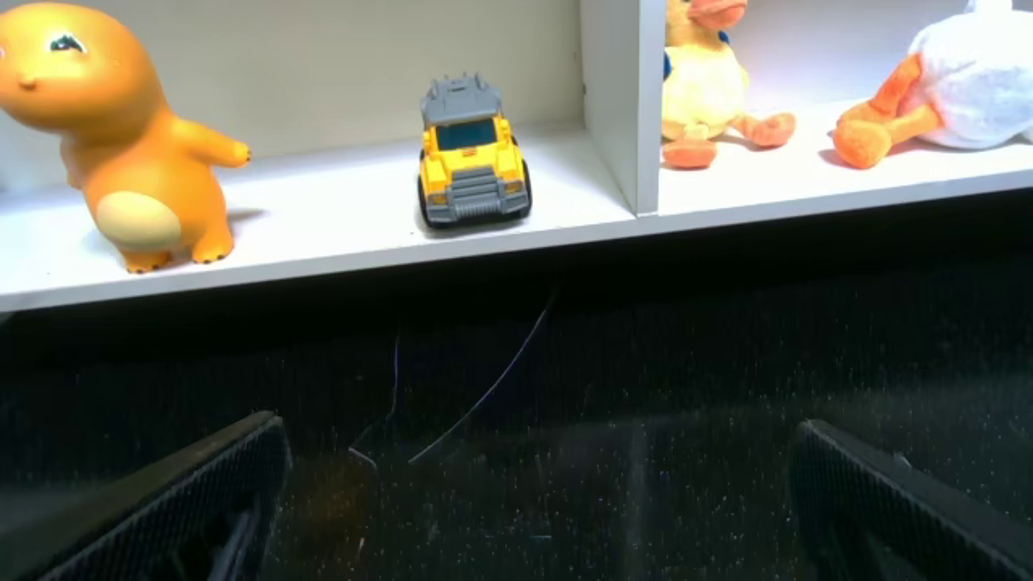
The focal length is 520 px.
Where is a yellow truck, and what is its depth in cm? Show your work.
Location: (475, 179)
Edges: (421, 155), (517, 143)
Size in the image = √((517 − 421)² + (155 − 143)²) = 97 px
Physical size ≈ 5.4 cm
Depth = focal length × physical size / size in the image = 520 × 5.4 / 97 = 28.9 cm
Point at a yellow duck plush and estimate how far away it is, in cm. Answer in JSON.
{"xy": [707, 79], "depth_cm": 32.5}
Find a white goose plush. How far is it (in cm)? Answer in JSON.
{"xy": [953, 102], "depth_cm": 28.6}
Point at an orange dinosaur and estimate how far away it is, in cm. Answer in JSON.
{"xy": [81, 87], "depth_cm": 24.4}
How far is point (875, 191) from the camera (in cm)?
27.5
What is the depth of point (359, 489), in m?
0.282
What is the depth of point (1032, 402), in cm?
28.1
